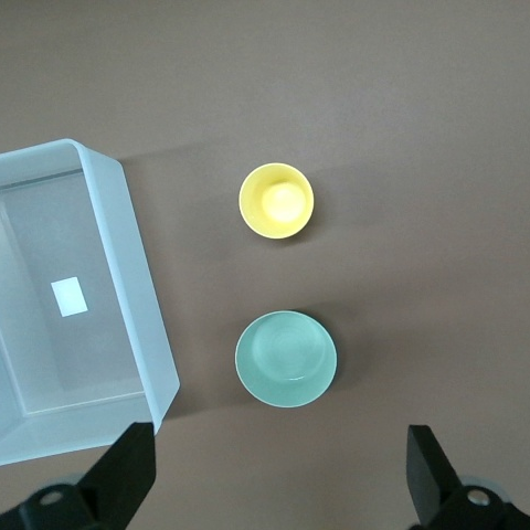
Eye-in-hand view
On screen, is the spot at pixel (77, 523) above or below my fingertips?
below
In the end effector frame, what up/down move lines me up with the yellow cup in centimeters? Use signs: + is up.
11.7
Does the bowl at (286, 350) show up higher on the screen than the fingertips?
yes
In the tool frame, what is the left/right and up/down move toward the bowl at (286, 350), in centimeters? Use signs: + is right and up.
[-2.1, -7.5]
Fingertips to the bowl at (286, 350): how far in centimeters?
38.7
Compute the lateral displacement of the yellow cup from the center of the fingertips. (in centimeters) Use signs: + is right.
-3.1
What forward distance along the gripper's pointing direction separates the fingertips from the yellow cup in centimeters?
36.1
